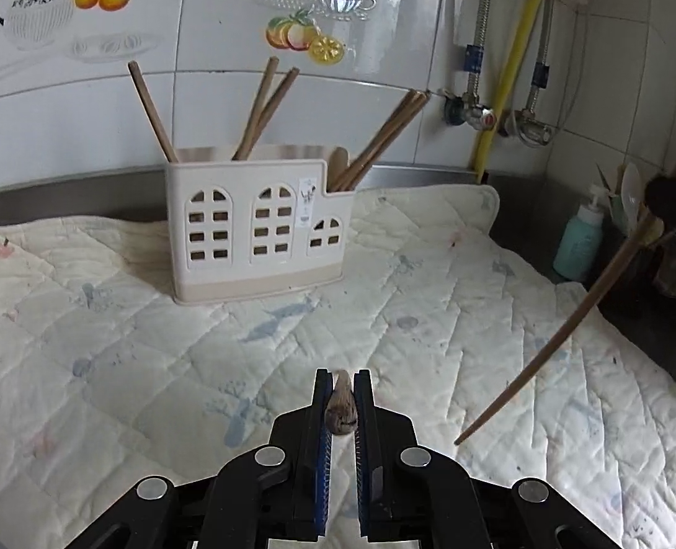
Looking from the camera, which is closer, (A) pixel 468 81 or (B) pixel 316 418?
(B) pixel 316 418

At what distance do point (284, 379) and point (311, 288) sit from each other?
0.140m

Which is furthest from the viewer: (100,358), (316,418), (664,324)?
(664,324)

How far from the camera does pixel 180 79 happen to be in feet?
1.166

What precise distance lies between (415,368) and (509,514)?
0.264 meters

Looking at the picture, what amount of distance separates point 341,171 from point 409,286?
0.155 metres

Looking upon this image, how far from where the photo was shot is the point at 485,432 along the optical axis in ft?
0.857

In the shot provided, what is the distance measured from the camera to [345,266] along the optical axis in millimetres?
468

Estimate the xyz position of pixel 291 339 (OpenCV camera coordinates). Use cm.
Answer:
(-4.2, 5.8, 33.5)

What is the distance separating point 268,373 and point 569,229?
1.691ft

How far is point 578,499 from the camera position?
0.661 feet

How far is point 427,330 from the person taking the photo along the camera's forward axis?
14.64 inches

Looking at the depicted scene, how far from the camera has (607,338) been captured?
0.385m

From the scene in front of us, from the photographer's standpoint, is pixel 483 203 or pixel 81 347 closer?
pixel 81 347

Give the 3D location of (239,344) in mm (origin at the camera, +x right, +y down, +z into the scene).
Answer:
(-85, 60, 321)

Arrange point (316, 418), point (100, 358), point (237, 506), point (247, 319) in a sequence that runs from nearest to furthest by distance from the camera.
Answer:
point (237, 506) → point (316, 418) → point (100, 358) → point (247, 319)

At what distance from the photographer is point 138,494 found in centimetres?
6.1

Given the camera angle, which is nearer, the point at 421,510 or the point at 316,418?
the point at 421,510

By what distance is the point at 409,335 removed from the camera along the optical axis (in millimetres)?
361

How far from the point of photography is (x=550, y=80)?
553mm

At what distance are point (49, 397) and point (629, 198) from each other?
746 mm

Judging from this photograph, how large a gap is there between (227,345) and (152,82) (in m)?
0.293

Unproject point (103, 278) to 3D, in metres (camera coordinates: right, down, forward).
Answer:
(-0.262, 0.003, 0.369)
